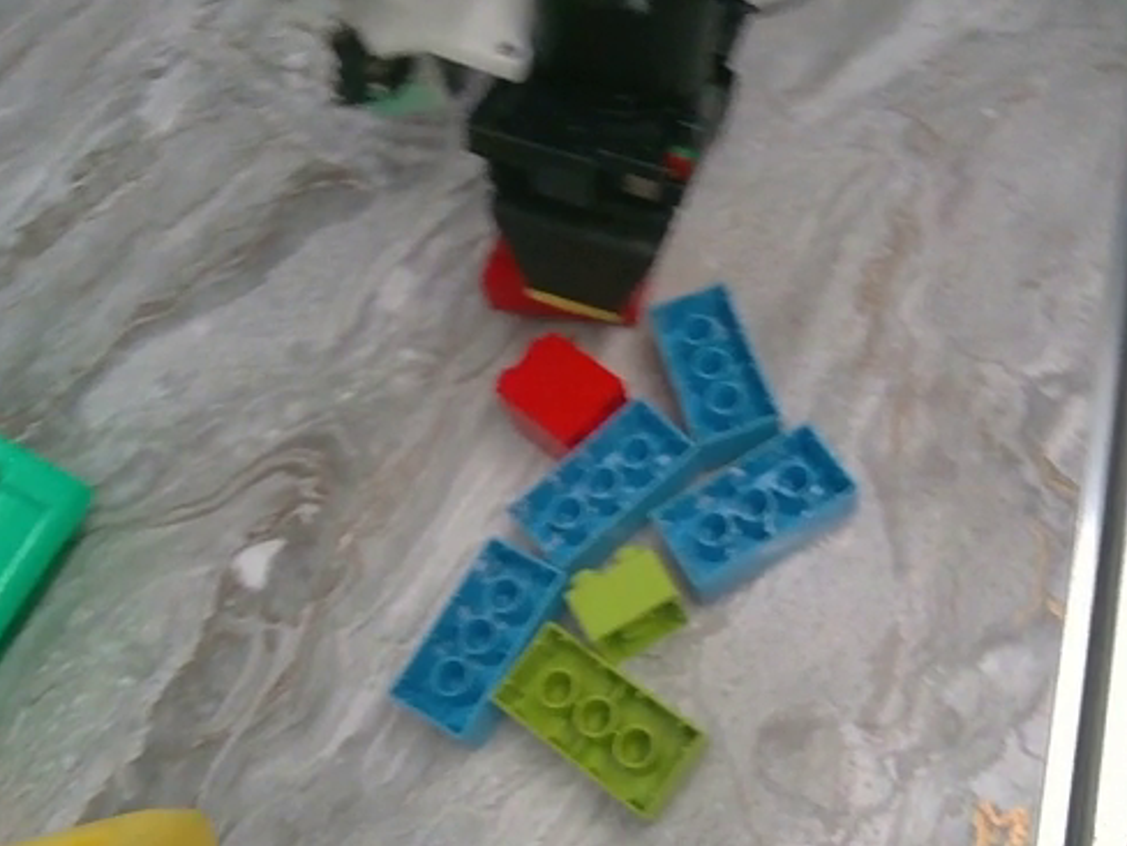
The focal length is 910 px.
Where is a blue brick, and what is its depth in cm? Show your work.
Position in the image: (509, 592)
Edge pixels: (433, 722), (538, 561)
Size in the image = √((538 − 433)² + (722 − 561)²) = 192 px
True size ≈ 6.3 cm
Distance from the camera = focal length × true size ÷ size in the image = 910 × 6.3 ÷ 192 = 29.9 cm
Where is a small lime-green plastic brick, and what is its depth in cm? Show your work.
Position in the image: (564, 694)
Edge pixels: (571, 760), (629, 680)
Size in the image = √((629 − 571)² + (760 − 680)²) = 99 px
True size ≈ 3.1 cm
Distance from the camera = focal length × true size ÷ size in the image = 910 × 3.1 ÷ 99 = 28.5 cm
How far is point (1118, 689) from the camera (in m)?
0.28
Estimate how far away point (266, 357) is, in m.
0.39
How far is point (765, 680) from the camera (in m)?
0.30
